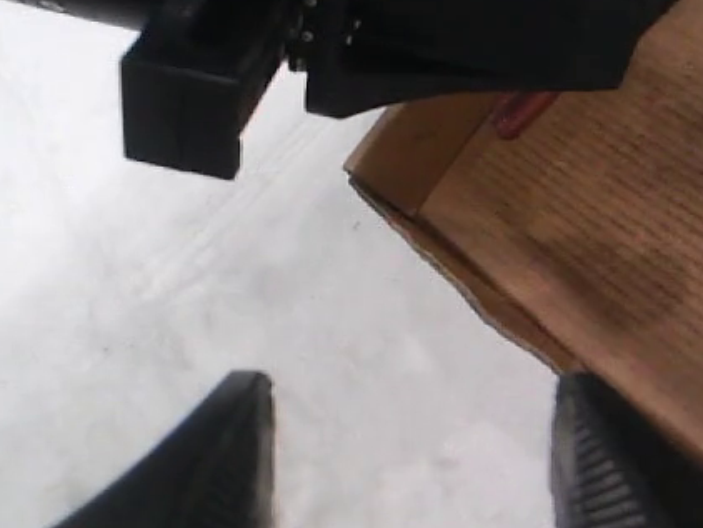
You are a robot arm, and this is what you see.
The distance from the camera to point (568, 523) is 11.1 cm.
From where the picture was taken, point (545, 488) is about 25.6 cm away.
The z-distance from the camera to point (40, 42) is 45.3 cm.
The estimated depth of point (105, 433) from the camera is 34.7 cm.
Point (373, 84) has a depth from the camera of 18.9 cm.
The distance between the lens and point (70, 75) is 43.2 cm.
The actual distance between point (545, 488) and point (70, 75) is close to 31.7 cm.
